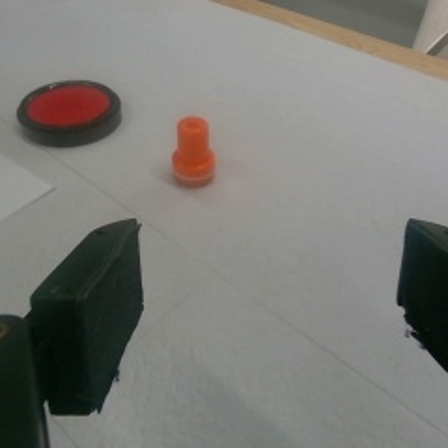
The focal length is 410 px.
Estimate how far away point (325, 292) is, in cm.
19.6
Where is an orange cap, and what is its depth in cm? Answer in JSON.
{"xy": [193, 157], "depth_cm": 23.3}
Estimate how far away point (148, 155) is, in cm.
26.5
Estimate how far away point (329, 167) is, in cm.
26.5
